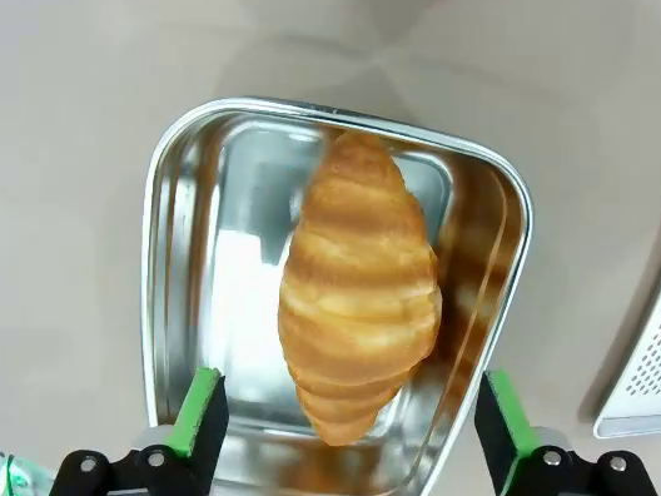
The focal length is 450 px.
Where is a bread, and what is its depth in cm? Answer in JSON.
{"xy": [361, 301], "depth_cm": 16.2}
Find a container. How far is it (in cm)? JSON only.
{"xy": [232, 165], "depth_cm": 18.0}
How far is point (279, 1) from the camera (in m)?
0.160
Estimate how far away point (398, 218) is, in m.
0.164
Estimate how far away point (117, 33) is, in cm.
15.7
